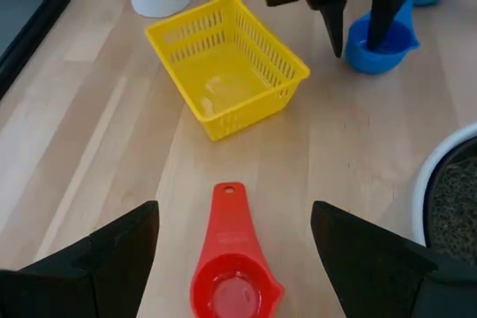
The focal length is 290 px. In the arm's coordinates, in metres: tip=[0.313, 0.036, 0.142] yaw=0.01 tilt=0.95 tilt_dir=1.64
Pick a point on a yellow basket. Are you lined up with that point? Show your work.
Yellow basket: pixel (237, 73)
Going straight down, the gripper lands at: (235, 285)
Gap right in the picture ≈ 0.014 m
Gap up in the picture ≈ 0.234 m
Picture right, in the arm's axes = (cos(yaw), sin(yaw)) = (cos(0.01), sin(0.01)) = (1.000, 0.010)
Picture up, in the arm's axes = (-sin(yaw), cos(yaw)) = (-0.010, 1.000)
Move = gap right × picture right + gap up × picture up = 0.014 × (1.000, 0.010) + 0.234 × (-0.010, 1.000) = (0.012, 0.234) m
Target = tip + move = (0.313, 0.036) + (0.012, 0.234) = (0.325, 0.270) m
Distance to move = √(0.012² + 0.234²) = 0.234 m
Lined up (within 0.02 m)? 0.234 ≥ 0.02, so no
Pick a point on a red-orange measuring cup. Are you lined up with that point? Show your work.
Red-orange measuring cup: pixel (237, 291)
Going straight down, the gripper lands at: (235, 285)
Gap right in the picture ≈ 0.001 m
Gap up in the picture ≈ -0.004 m
Picture right, in the arm's axes = (cos(yaw), sin(yaw)) = (cos(0.01), sin(0.01)) = (1.000, 0.010)
Picture up, in the arm's axes = (-sin(yaw), cos(yaw)) = (-0.010, 1.000)
Move = gap right × picture right + gap up × picture up = 0.001 × (1.000, 0.010) + (-0.004) × (-0.010, 1.000) = (0.001, -0.004) m
Target = tip + move = (0.313, 0.036) + (0.001, -0.004) = (0.314, 0.032) m
Distance to move = √(0.001² + (-0.004)²) = 0.004 m
Lined up (within 0.02 m)? 0.004 < 0.02, so yes
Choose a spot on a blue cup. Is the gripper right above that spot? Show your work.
Blue cup: pixel (370, 62)
Going straight down, the gripper lands at: (235, 285)
Gap right in the picture ≈ 0.155 m
Gap up in the picture ≈ 0.211 m
Picture right, in the arm's axes = (cos(yaw), sin(yaw)) = (cos(0.01), sin(0.01)) = (1.000, 0.010)
Picture up, in the arm's axes = (-sin(yaw), cos(yaw)) = (-0.010, 1.000)
Move = gap right × picture right + gap up × picture up = 0.155 × (1.000, 0.010) + 0.211 × (-0.010, 1.000) = (0.153, 0.213) m
Target = tip + move = (0.313, 0.036) + (0.153, 0.213) = (0.466, 0.249) m
Distance to move = √(0.153² + 0.213²) = 0.262 m
Lined up (within 0.02 m)? 0.262 ≥ 0.02, so no
